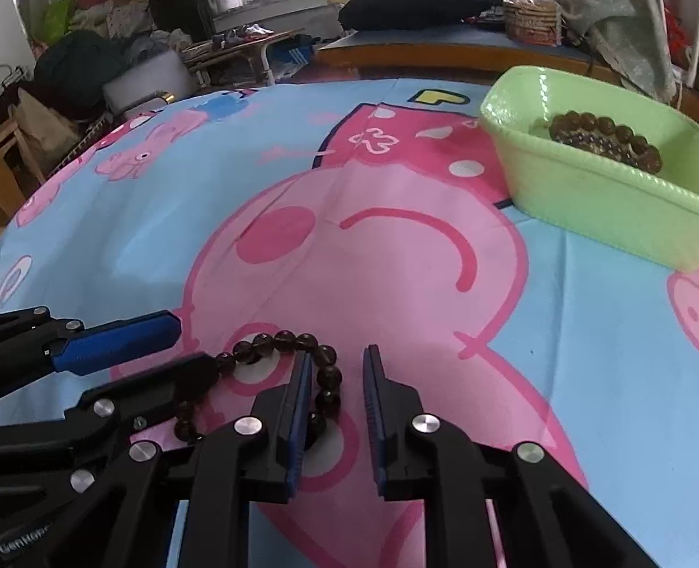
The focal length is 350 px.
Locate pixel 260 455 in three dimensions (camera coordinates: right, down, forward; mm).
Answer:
(-20, 41, 72)

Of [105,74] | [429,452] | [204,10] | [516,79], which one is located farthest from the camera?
[204,10]

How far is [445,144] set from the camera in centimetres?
22.8

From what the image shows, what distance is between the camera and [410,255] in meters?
0.16

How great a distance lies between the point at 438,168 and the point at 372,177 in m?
0.04

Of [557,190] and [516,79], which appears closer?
[557,190]

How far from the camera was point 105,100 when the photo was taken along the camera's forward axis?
115.6 centimetres

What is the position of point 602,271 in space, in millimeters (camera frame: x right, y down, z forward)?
(124, -5, 134)

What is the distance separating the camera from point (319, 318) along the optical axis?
14.7 centimetres

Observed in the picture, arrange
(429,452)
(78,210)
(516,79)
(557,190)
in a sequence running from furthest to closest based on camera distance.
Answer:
(78,210) → (516,79) → (557,190) → (429,452)

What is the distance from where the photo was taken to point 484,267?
150mm

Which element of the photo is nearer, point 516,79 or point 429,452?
point 429,452

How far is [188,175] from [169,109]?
0.33m

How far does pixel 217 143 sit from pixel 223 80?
1724 millimetres

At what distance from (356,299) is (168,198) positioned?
19.4cm

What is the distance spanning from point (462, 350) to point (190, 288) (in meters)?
0.14

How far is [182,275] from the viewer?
0.18 m

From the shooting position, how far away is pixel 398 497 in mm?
68

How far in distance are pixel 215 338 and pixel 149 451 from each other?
89 millimetres

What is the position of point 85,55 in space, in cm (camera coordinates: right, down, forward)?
(-121.0, -105.5, 95.7)

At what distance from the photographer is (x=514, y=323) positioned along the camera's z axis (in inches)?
5.06

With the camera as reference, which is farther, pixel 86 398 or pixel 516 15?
pixel 516 15

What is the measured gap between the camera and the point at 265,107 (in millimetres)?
359
